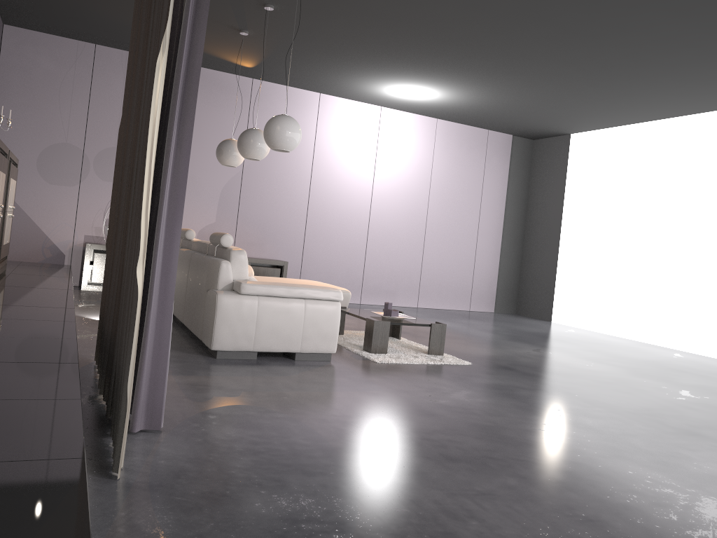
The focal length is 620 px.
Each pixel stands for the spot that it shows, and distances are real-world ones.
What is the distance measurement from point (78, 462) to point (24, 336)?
161cm

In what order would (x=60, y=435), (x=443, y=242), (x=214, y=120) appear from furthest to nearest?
(x=443, y=242), (x=214, y=120), (x=60, y=435)

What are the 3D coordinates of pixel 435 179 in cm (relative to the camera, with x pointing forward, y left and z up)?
(982, -122, 93)

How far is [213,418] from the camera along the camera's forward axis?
9.44ft

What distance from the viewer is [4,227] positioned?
18.2 feet

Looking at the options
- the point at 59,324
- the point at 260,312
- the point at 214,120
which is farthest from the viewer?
the point at 214,120

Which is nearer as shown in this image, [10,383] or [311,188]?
[10,383]

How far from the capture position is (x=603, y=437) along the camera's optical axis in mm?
3278

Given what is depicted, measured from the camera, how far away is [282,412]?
3092 mm

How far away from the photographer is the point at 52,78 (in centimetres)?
748

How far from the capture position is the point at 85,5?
20.7ft

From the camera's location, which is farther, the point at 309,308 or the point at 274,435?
the point at 309,308

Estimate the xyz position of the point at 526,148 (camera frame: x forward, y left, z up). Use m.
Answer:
(10.59, -2.88, 1.54)

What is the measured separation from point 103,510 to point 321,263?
7201 millimetres

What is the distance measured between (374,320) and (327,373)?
98 centimetres

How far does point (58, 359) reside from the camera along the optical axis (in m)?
2.43

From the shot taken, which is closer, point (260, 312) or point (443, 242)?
point (260, 312)

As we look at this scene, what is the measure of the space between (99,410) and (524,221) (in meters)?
8.84

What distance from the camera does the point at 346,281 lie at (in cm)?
923

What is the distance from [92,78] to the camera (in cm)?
768

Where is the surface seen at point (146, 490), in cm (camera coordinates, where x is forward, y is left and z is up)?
(202, 69, -82)

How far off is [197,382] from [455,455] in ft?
5.13

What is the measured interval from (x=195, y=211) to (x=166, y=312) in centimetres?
588
